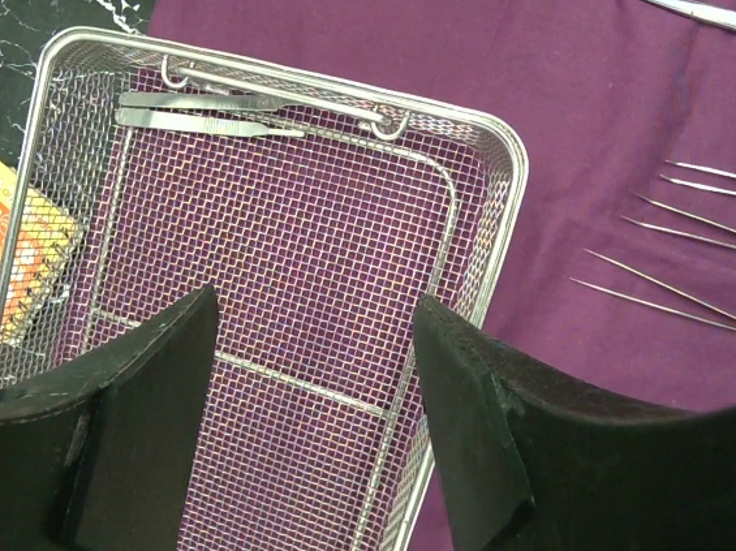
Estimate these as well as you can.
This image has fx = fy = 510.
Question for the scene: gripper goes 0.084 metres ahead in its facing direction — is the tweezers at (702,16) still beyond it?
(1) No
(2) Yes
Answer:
2
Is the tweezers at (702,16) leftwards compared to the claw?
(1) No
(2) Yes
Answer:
1
